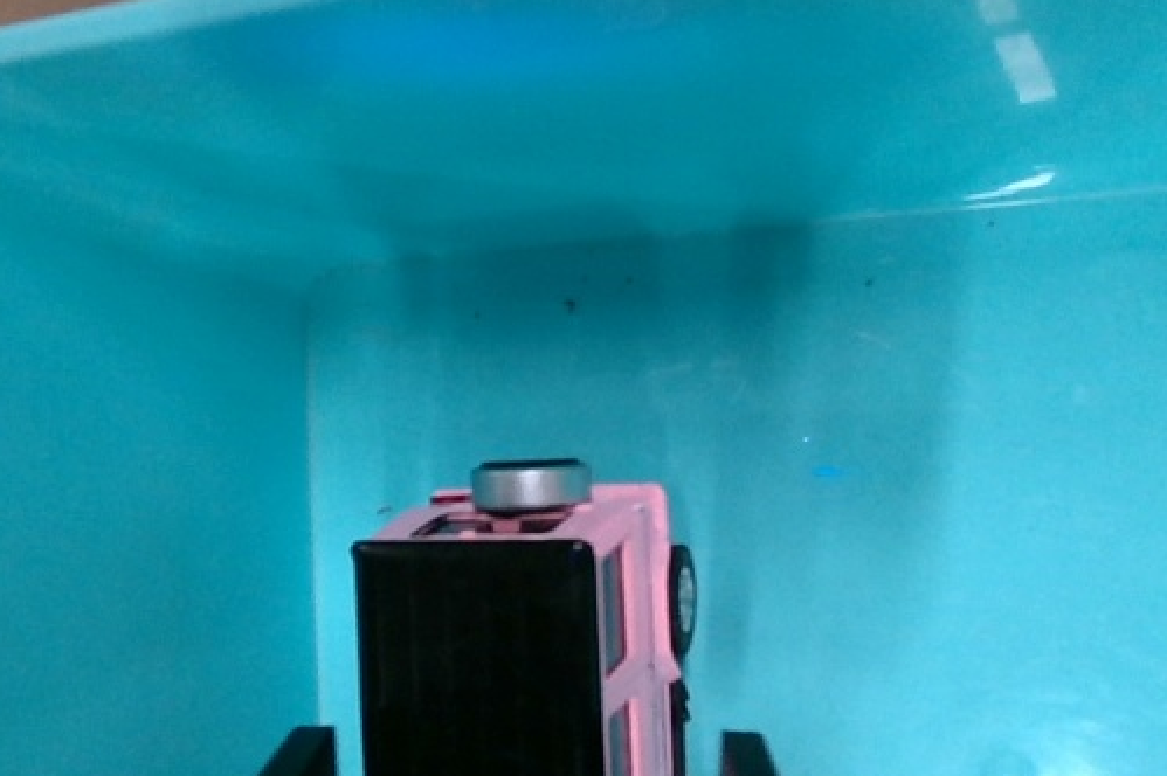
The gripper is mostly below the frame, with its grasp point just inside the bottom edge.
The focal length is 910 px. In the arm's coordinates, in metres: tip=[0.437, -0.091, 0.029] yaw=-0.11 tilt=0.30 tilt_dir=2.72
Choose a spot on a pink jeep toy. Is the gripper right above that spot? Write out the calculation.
Pink jeep toy: pixel (518, 742)
Going straight down, the gripper lands at: (533, 770)
Offset right in the image ≈ 0.006 m
Offset up in the image ≈ 0.015 m
Image right, in the arm's axes = (cos(yaw), sin(yaw)) = (cos(-0.11), sin(-0.11)) = (0.994, -0.110)
Image up, in the arm's axes = (-sin(yaw), cos(yaw)) = (0.110, 0.994)
Move = offset right × image right + offset up × image up = 0.006 × (0.994, -0.110) + 0.015 × (0.110, 0.994) = (0.008, 0.014) m
Target = tip + move = (0.437, -0.091) + (0.008, 0.014) = (0.445, -0.077) m
Distance to move = √(0.008² + 0.014²) = 0.016 m
Lined up (within 0.02 m)? 0.016 < 0.02, so yes
